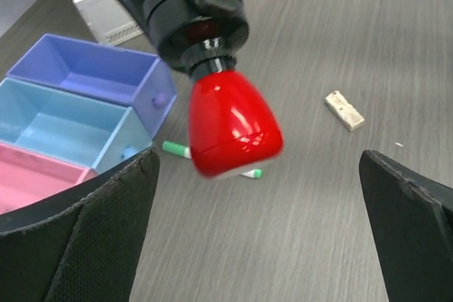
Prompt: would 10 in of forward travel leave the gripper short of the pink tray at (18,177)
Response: Nope.

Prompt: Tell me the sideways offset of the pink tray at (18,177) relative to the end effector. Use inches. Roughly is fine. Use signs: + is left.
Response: +11

